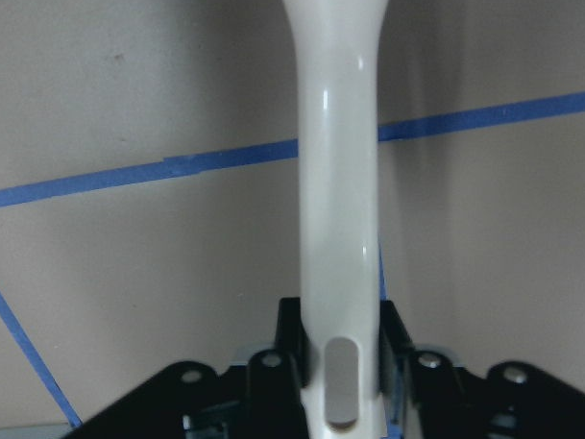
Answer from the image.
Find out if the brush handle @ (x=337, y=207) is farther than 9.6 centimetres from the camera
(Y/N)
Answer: Y.
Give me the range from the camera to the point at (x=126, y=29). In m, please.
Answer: The camera is 0.206 metres from the point at (x=126, y=29).
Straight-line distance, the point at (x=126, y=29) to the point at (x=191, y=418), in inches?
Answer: About 6.9 inches, straight-line.
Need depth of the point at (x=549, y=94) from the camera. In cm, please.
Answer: It's 21.1 centimetres away.
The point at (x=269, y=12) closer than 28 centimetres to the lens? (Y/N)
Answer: Y.
